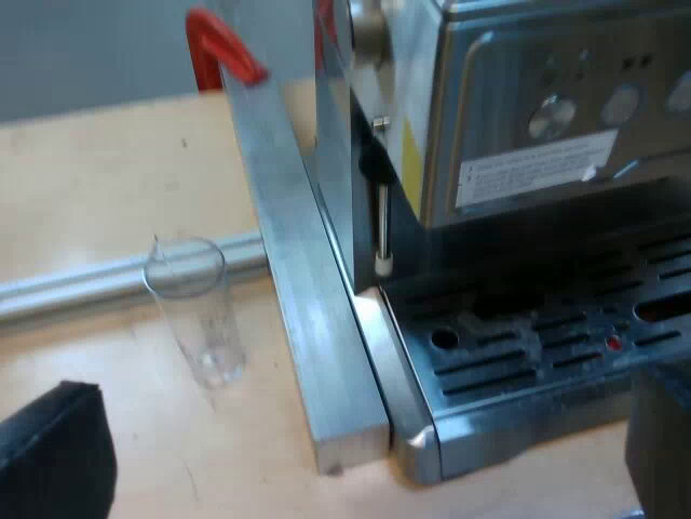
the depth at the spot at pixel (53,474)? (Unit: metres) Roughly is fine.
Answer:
Looking through the camera, the spot at pixel (53,474) is about 0.10 metres away.
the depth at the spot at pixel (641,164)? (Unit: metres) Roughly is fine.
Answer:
Looking through the camera, the spot at pixel (641,164) is about 0.29 metres away.
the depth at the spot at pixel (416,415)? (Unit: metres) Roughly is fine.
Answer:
Looking through the camera, the spot at pixel (416,415) is about 0.42 metres away.
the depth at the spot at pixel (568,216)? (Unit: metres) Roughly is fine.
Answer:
Looking through the camera, the spot at pixel (568,216) is about 0.49 metres away.
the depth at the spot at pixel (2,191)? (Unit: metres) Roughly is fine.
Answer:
Looking through the camera, the spot at pixel (2,191) is about 0.64 metres away.
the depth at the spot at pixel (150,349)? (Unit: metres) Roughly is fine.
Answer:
Looking through the camera, the spot at pixel (150,349) is about 0.53 metres away.
